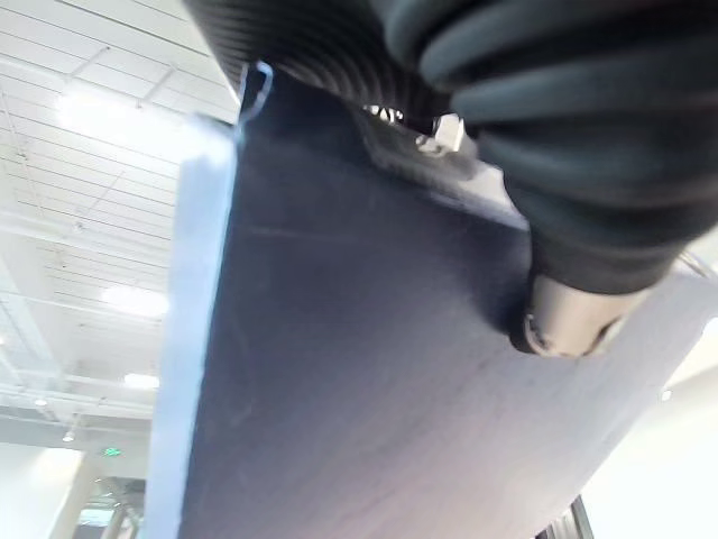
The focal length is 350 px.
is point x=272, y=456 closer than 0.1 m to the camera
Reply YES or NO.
YES
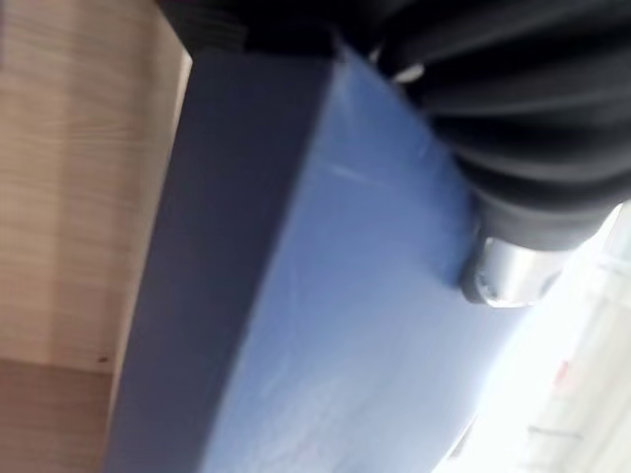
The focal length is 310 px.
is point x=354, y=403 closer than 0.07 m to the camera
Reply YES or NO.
NO
